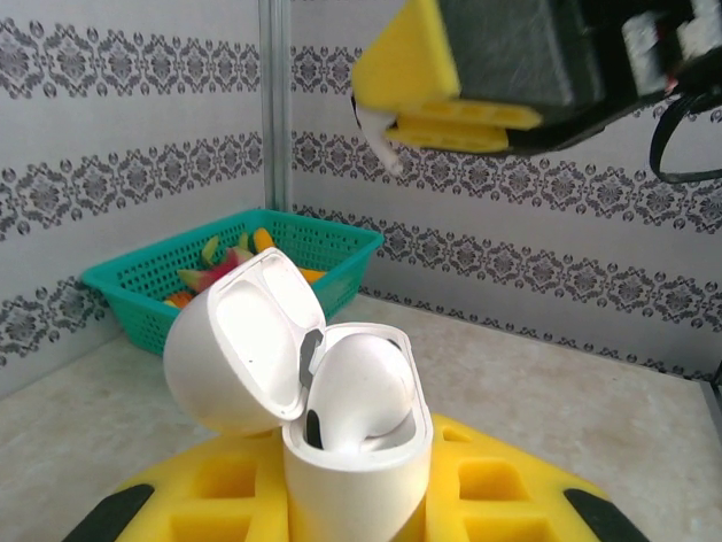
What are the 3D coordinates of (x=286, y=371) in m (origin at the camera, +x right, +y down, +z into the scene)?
(-0.011, 0.015, 0.066)

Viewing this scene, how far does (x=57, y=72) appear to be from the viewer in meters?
0.465

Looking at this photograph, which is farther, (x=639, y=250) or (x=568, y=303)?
(x=568, y=303)

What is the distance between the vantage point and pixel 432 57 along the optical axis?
0.445 feet

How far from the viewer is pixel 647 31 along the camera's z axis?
0.130m

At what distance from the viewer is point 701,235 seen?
58.3 cm

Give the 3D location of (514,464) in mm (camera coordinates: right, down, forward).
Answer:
(23, 29, 67)

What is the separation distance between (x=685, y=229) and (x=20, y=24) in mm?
789

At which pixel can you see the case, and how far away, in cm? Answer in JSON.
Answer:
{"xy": [359, 484], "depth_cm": 5.4}

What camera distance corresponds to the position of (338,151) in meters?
0.770

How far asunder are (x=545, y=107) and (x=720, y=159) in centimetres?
56.5

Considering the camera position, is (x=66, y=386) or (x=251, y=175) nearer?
(x=66, y=386)

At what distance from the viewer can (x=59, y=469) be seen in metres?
0.399

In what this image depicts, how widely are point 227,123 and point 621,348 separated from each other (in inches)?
27.24

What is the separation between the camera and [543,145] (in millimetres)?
182

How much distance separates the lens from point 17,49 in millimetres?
429

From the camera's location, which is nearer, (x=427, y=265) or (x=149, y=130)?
(x=149, y=130)

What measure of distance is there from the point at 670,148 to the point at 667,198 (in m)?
0.063
